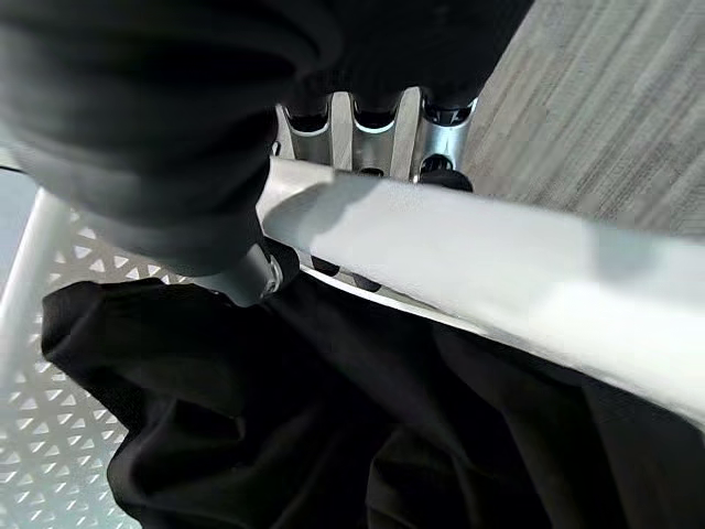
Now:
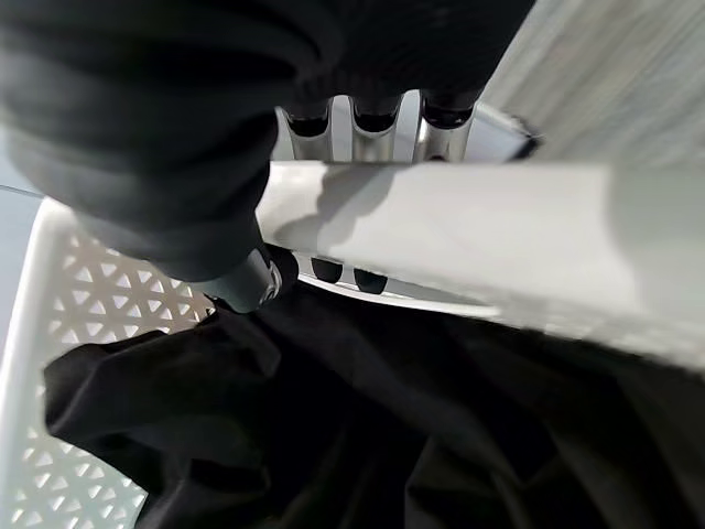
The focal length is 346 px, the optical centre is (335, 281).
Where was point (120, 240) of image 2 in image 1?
on the gripper
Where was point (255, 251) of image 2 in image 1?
on the gripper
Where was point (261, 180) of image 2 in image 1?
on the gripper
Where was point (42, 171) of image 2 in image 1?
on the gripper
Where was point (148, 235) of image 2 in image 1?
on the gripper
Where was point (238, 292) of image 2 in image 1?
on the gripper
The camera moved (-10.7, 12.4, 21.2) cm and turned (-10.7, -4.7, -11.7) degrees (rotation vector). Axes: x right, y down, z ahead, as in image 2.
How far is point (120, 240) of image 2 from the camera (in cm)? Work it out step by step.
Same point in image 1: it moves with the camera, so can't triangulate
Depth ≈ 6.0 cm
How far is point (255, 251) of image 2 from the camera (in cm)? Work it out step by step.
Same point in image 1: it moves with the camera, so can't triangulate
Depth ≈ 8.4 cm
